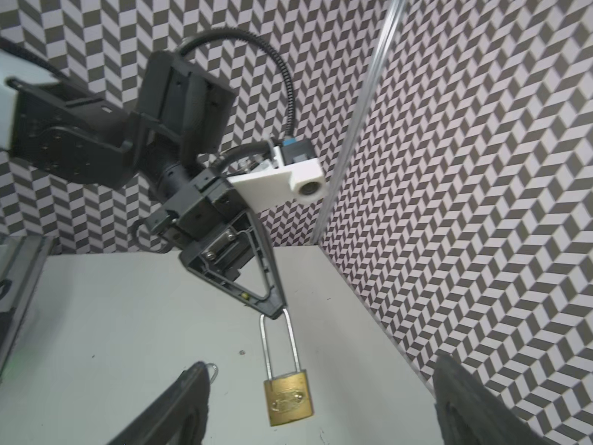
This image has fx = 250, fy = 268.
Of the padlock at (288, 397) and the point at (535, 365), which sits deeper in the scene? point at (535, 365)
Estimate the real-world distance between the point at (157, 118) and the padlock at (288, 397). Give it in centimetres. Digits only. 23.6
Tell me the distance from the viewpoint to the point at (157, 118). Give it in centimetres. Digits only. 23.0
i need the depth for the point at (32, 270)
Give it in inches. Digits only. 20.5
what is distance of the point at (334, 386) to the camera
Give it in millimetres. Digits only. 478
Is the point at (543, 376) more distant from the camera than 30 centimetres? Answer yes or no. Yes.
